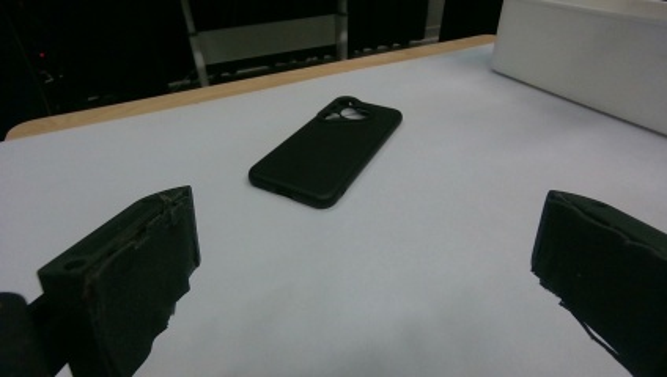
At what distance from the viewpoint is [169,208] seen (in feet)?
0.251

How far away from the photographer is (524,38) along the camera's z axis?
1.327 ft

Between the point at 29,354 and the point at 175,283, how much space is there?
0.032m

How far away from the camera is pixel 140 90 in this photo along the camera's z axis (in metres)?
1.595

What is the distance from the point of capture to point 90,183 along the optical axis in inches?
10.76

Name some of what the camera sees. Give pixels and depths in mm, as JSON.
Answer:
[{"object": "black case", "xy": [327, 154], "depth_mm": 287}, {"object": "white bin", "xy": [581, 54], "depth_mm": 359}]

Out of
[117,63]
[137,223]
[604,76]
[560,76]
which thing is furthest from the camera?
[117,63]

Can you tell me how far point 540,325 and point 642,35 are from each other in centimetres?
30.5

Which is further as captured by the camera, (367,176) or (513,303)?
(367,176)

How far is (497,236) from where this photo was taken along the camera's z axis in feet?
0.743

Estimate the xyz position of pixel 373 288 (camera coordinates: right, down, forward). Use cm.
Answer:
(2.3, 5.7, 19.5)

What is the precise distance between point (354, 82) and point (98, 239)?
409 mm

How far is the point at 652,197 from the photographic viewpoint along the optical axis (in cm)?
25.7

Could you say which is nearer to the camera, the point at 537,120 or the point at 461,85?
the point at 537,120

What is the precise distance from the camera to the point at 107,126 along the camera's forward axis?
347 mm

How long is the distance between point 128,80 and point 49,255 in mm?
1656

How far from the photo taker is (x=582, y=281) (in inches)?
2.98

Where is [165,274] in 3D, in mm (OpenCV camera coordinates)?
(-37, 19, 74)
